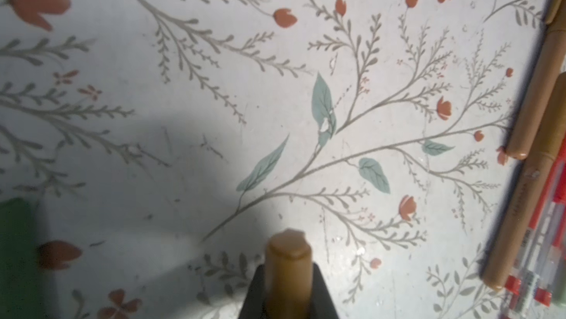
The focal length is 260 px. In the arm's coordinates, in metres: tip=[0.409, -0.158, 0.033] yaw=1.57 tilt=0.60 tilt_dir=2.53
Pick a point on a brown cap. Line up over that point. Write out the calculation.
Brown cap: at (287, 251)
Where the gripper would land: (274, 261)
Offset right in the image ≈ -0.009 m, ignoring height (the point only appears right of the landing spot because of the viewpoint)
Offset up in the image ≈ 0.020 m
Image right, in the arm's axes = (cos(yaw), sin(yaw)) = (cos(1.57), sin(1.57)) = (0.001, 1.000)
Image up, in the arm's axes = (-sin(yaw), cos(yaw)) = (-1.000, 0.001)
Move = offset right × image right + offset up × image up = -0.009 × (0.001, 1.000) + 0.020 × (-1.000, 0.001) = (-0.020, -0.009) m
Target = tip + move = (0.409, -0.158) + (-0.020, -0.009) = (0.389, -0.167) m
Length of the move = √((-0.020)² + (-0.009)²) = 0.022 m
Lined up before moving (within 0.02 m)? 0.022 ≥ 0.02, so no
